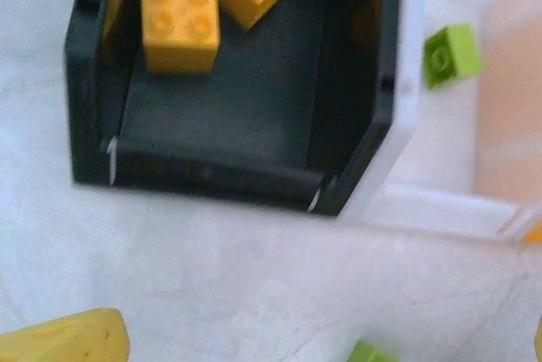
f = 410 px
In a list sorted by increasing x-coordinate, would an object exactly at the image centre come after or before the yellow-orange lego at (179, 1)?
After.
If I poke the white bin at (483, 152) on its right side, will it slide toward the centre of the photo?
Yes.
